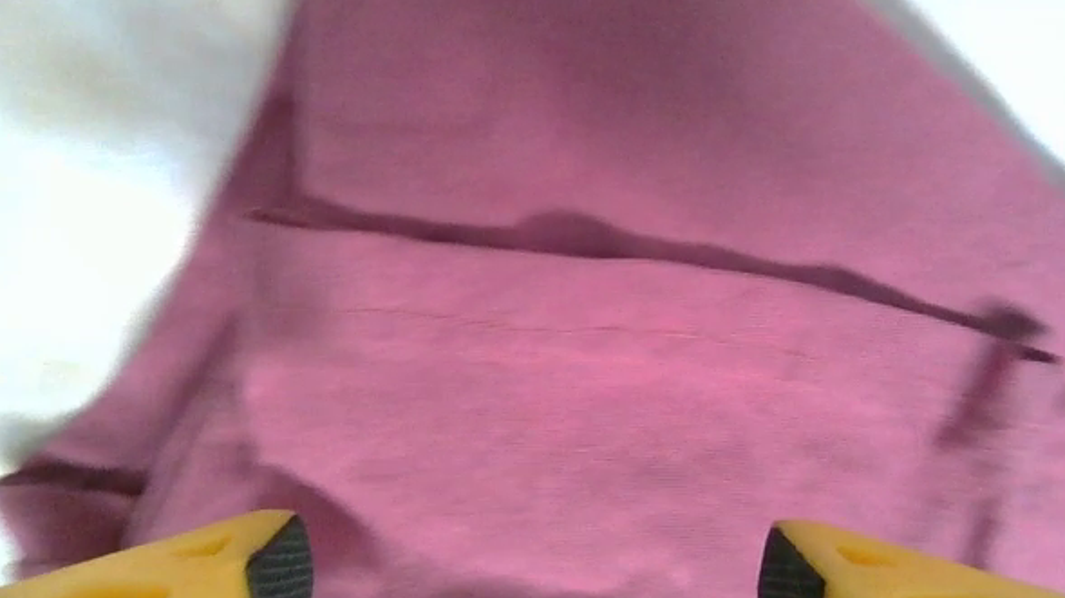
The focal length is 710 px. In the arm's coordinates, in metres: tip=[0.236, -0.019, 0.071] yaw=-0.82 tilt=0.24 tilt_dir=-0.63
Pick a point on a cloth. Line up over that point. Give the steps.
Cloth: pixel (608, 259)
Where the gripper would land: (471, 350)
Offset right in the picture ≈ 0.029 m
Offset up in the picture ≈ 0.017 m
Picture right, in the arm's axes = (cos(yaw), sin(yaw)) = (cos(-0.82), sin(-0.82)) = (0.682, -0.731)
Picture up, in the arm's axes = (-sin(yaw), cos(yaw)) = (0.731, 0.682)
Move = offset right × picture right + offset up × picture up = 0.029 × (0.682, -0.731) + 0.017 × (0.731, 0.682) = (0.032, -0.010) m
New position = tip + move = (0.236, -0.019) + (0.032, -0.010) = (0.268, -0.029) m
Distance to move = √(0.032² + (-0.010)²) = 0.034 m
Already lined up (within 0.02 m)? 0.034 ≥ 0.02, so no
